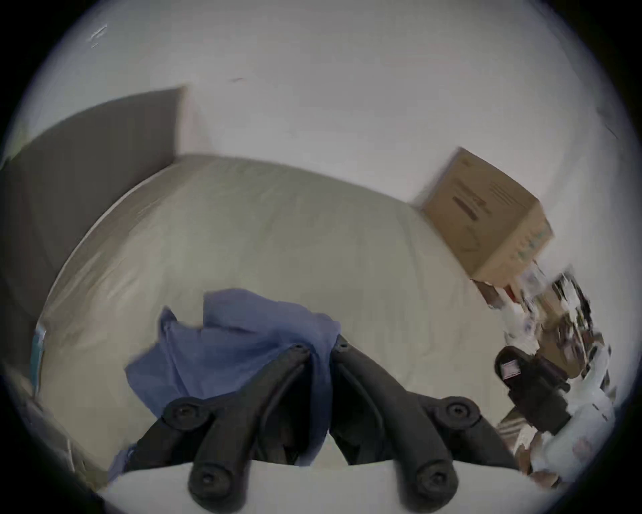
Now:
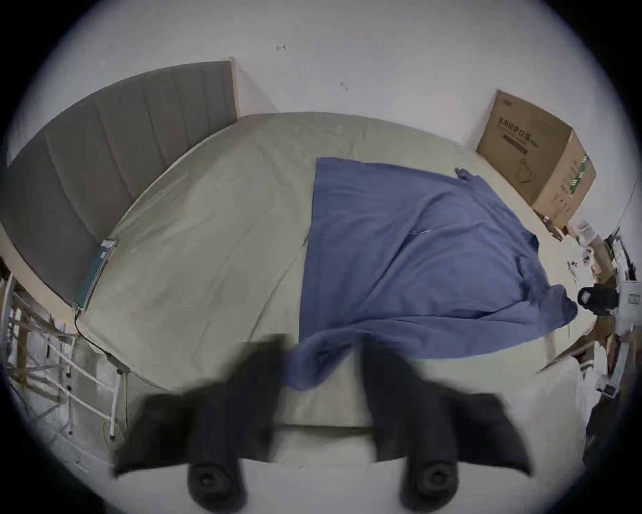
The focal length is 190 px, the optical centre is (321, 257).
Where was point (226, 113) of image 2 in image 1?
[160, 155]
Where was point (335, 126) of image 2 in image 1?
[265, 190]
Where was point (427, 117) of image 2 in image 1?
[376, 175]
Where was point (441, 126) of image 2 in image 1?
[391, 185]
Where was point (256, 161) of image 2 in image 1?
[158, 253]
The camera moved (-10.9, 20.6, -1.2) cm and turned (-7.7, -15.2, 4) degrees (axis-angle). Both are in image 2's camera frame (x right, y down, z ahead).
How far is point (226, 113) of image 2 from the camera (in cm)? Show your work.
Match in image 1: (160, 155)
Lens distortion: too large to triangulate
Estimated depth ≈ 66.3 cm
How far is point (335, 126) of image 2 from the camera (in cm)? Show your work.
Match in image 1: (265, 190)
Lens distortion: too large to triangulate
Estimated depth ≈ 64.2 cm
